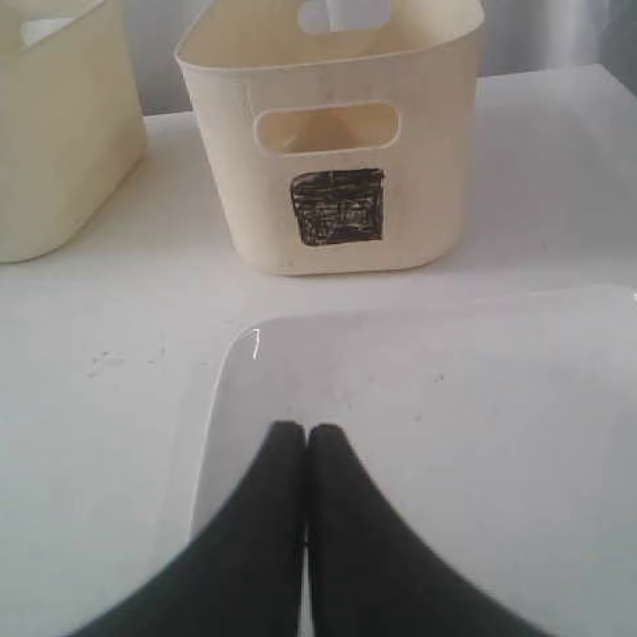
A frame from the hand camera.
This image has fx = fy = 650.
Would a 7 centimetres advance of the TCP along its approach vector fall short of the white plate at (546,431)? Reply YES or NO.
YES
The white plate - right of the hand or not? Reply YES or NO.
YES
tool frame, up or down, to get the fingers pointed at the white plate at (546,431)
down
